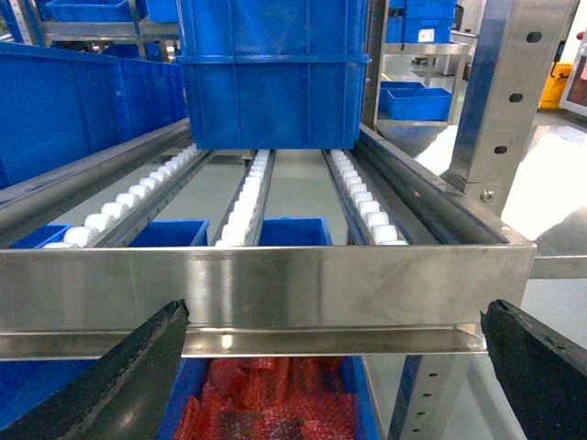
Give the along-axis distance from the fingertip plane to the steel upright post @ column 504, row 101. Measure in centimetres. 26.5 cm
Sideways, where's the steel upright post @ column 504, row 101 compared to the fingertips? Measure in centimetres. 16.8 cm to the right
